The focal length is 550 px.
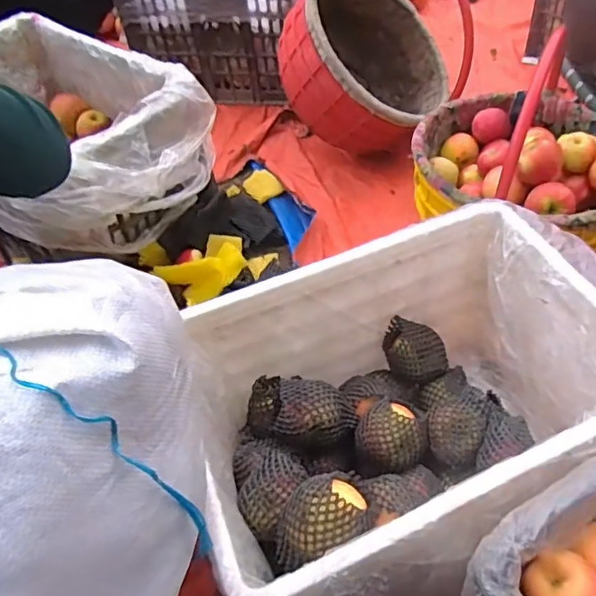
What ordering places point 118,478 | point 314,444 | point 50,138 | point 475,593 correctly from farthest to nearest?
point 314,444, point 50,138, point 475,593, point 118,478

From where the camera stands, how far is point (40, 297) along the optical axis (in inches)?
15.15

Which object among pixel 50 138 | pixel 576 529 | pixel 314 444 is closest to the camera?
pixel 576 529

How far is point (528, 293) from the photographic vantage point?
69.4 cm

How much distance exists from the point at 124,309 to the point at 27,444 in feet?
0.34

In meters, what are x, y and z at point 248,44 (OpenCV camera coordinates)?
(-0.119, -0.641, 1.456)

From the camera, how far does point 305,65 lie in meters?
1.14

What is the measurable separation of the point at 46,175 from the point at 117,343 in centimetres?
32.0

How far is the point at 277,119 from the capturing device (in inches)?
56.78

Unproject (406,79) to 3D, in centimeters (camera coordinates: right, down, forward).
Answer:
(27.5, -54.3, 138.6)

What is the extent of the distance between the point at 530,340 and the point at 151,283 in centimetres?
48.7

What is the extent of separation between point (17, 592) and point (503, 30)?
1799 mm

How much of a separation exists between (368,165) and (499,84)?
0.56 meters

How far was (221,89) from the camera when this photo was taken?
1549mm

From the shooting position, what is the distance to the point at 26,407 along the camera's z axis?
339mm

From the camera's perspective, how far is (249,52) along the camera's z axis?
4.814 ft

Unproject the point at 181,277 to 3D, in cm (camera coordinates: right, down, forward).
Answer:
(-20.6, -3.6, 103.1)

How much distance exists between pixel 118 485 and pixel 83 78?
1.09 m

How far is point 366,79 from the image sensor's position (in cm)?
144.0

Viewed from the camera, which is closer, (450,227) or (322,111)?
(450,227)

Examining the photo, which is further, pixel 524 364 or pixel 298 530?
pixel 524 364

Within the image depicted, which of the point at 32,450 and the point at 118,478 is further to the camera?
the point at 118,478

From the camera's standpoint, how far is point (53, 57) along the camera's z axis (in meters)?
1.27
